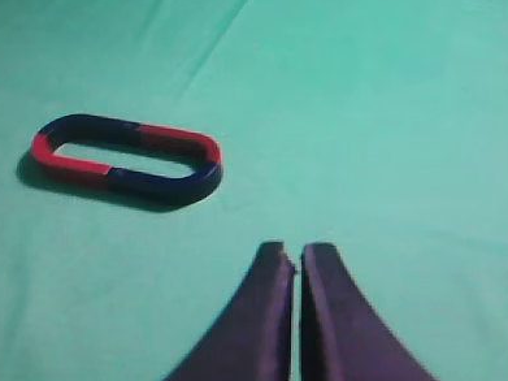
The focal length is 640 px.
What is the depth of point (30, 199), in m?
0.478
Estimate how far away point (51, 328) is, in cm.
39.9
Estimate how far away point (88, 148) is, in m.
0.517
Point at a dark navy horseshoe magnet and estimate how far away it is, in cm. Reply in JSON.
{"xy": [195, 147], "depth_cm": 49.8}
